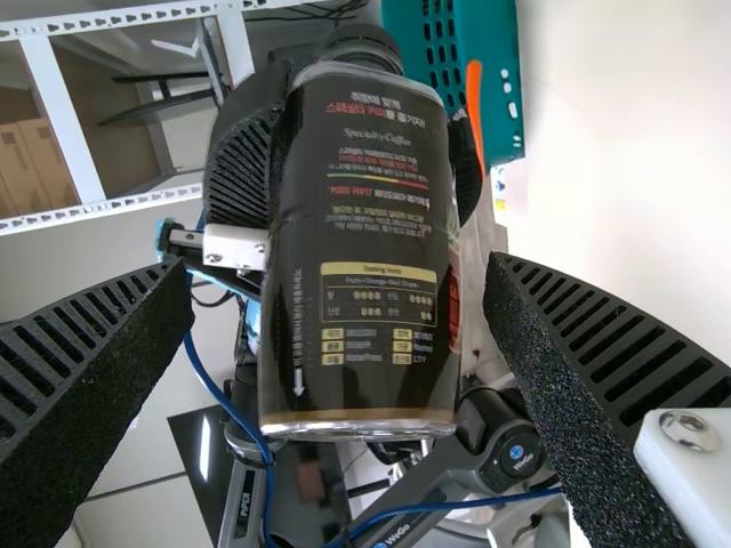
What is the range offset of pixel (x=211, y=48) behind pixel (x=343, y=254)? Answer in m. My estimate is 0.879 metres.
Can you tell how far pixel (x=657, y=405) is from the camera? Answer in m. 0.069 metres from the camera.
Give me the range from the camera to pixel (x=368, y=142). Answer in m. Roughly 0.127 metres.
